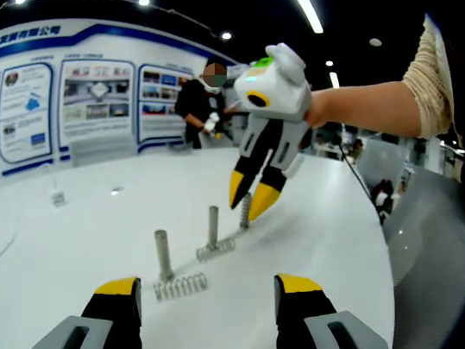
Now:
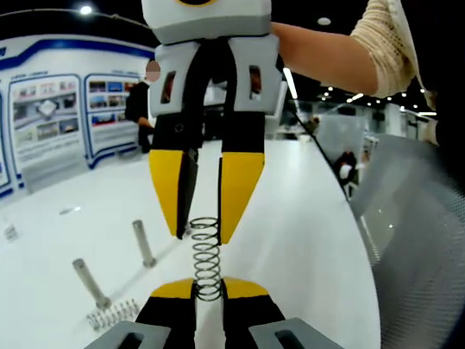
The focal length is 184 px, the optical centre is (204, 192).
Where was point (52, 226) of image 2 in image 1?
[104, 200]
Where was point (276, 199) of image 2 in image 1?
[320, 212]
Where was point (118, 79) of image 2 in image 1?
[172, 72]
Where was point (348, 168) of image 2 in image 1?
[385, 196]
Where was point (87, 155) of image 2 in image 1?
[134, 140]
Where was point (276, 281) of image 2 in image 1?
[318, 277]
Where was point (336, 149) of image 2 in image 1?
[375, 175]
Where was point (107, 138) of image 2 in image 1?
[155, 128]
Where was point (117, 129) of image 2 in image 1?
[166, 121]
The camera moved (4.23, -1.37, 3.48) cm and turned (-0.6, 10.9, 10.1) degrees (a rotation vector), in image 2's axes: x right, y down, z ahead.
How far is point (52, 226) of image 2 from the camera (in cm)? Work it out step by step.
In image 1: (104, 200)
Lens distortion: too large to triangulate
Depth by eye: about 29.8 cm
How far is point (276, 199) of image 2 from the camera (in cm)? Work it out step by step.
In image 1: (320, 212)
Lens distortion: too large to triangulate
Depth by eye: about 34.3 cm
